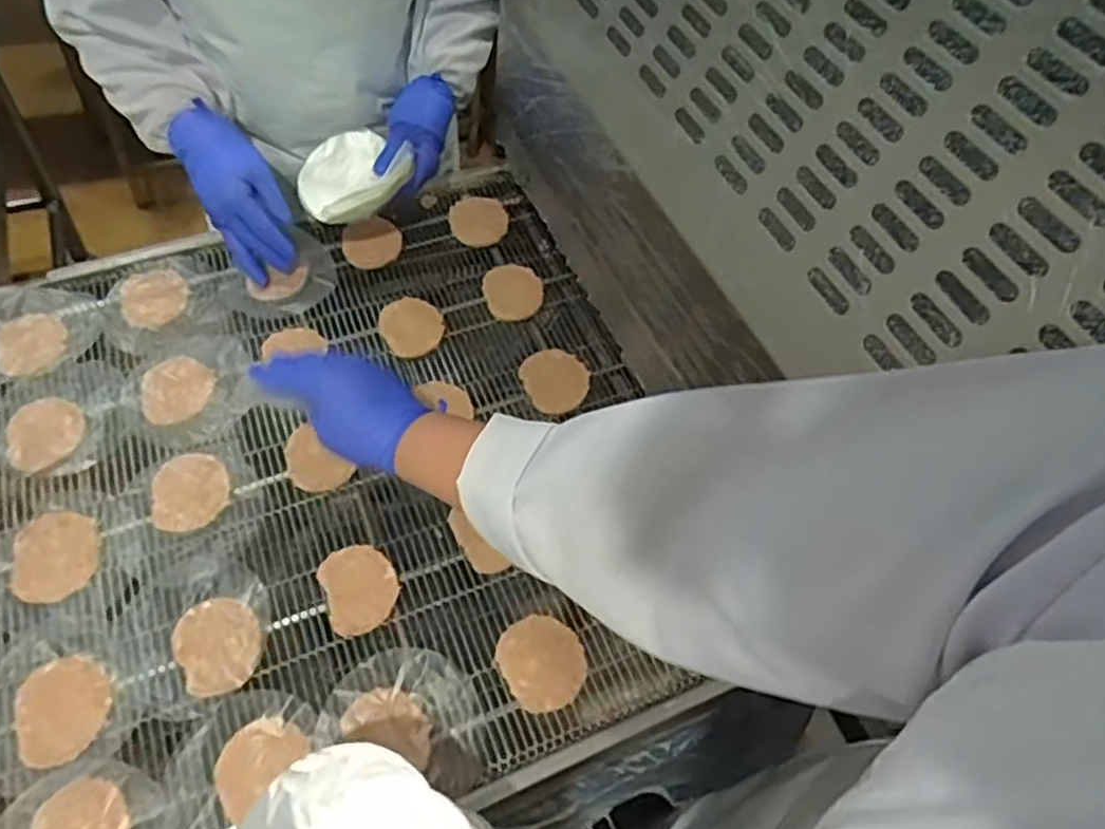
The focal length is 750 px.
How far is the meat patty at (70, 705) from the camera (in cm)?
55.1
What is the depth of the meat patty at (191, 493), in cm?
65.3
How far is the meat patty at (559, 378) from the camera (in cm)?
73.6
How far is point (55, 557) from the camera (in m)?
0.61
